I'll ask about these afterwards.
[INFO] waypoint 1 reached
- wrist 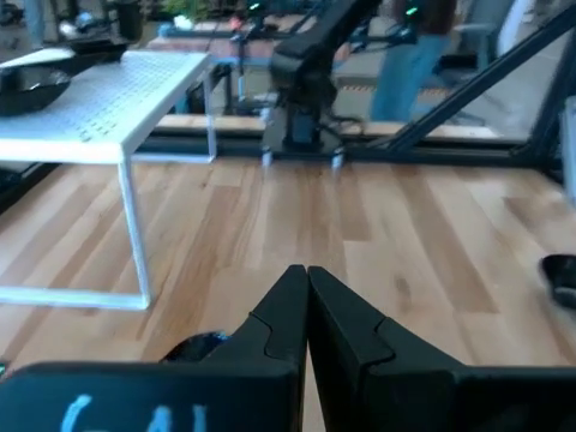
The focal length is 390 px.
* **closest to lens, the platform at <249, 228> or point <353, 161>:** platform at <249, 228>
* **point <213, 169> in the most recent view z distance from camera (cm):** 57.5
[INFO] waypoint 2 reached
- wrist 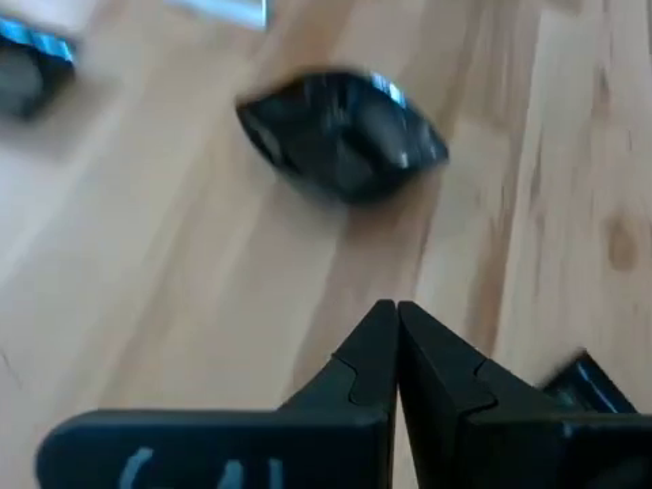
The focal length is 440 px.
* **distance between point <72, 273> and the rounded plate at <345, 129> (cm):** 14.8
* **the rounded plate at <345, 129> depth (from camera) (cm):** 23.5
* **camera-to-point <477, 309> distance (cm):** 21.4
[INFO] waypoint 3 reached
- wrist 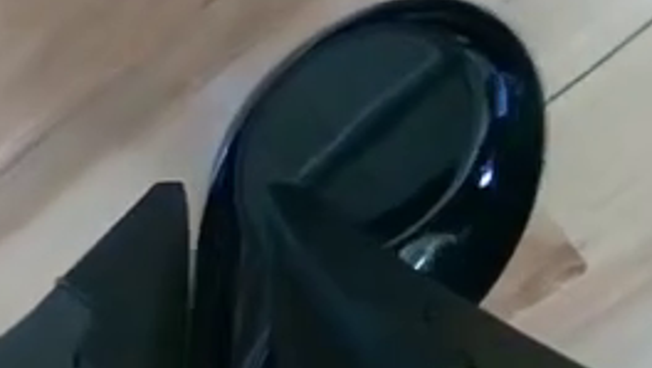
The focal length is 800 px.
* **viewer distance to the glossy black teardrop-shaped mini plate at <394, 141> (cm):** 11.6
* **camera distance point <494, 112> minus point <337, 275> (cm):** 4.1
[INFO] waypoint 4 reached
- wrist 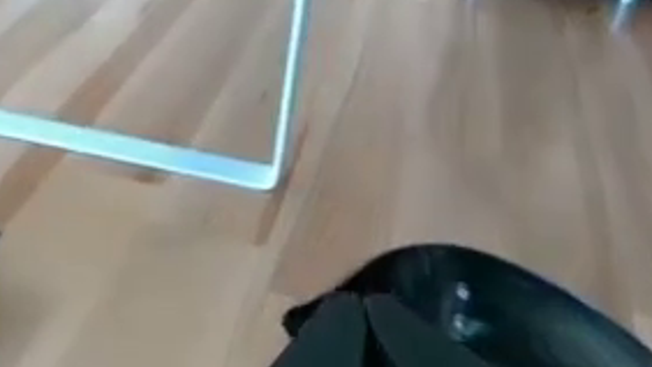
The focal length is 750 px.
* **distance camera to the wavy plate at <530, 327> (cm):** 22.3
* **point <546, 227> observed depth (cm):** 30.5
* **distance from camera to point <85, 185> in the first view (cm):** 52.4
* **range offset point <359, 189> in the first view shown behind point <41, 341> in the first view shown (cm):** 23.2
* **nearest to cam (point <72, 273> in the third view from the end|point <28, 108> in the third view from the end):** point <72, 273> in the third view from the end
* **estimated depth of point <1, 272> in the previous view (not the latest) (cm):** 12.5
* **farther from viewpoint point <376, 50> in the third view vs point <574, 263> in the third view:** point <574, 263> in the third view
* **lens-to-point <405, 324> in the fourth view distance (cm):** 9.3
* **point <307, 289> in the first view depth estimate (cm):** 8.8
